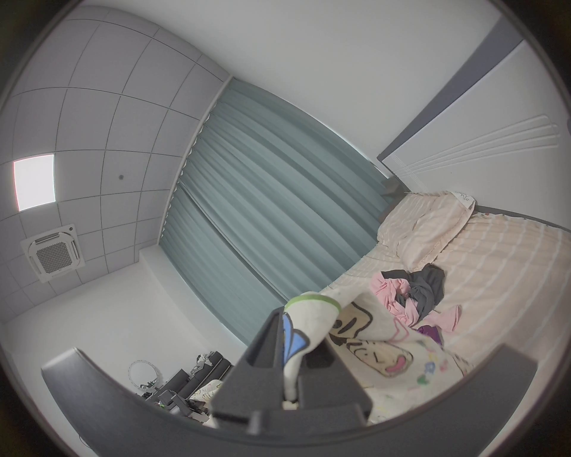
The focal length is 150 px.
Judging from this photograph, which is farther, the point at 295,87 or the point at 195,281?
the point at 195,281

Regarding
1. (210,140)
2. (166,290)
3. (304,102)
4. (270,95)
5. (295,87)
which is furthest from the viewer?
(166,290)

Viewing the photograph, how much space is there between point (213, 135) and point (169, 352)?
3.445 meters

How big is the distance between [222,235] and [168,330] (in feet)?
6.929

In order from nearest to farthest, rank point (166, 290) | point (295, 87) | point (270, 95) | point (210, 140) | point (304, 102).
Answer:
point (295, 87), point (304, 102), point (270, 95), point (210, 140), point (166, 290)

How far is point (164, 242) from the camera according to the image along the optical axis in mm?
2639

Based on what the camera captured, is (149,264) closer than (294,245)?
No

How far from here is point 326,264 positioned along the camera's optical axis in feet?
5.140

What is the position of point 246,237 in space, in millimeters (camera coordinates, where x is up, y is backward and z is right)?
(-104, -1842, -462)

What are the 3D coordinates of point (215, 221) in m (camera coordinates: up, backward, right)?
(0.105, -1.972, -0.934)

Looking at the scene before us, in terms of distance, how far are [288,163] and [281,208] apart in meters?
0.476

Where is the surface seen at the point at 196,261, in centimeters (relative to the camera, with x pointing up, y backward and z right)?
(-52.8, -230.1, -145.5)

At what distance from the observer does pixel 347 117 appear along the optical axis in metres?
0.832

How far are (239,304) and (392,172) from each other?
8.095 ft

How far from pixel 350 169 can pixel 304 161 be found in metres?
0.452

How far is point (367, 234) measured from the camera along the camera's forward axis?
1.369 metres

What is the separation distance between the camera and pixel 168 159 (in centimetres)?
174.6

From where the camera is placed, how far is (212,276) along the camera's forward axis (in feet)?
7.326

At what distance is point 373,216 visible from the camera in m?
1.381

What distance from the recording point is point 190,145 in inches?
73.32

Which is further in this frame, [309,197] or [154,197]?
[154,197]

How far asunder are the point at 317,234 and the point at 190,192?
6.292ft

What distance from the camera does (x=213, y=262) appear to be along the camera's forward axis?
2.152m
